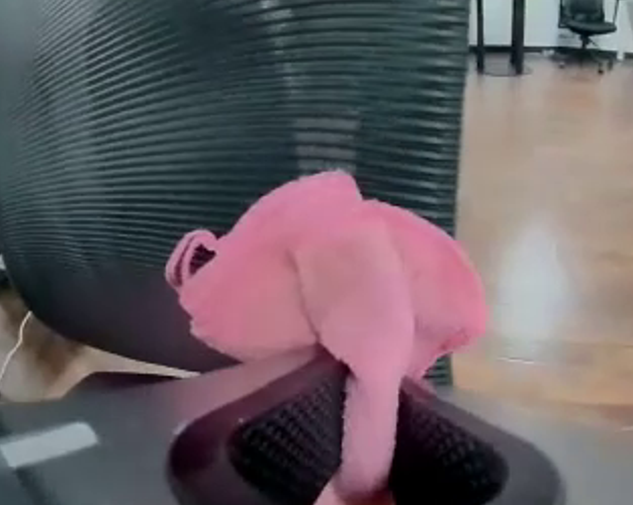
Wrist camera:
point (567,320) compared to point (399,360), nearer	Point (399,360).
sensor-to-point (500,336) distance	0.733 m.
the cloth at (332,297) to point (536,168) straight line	1.488 m.
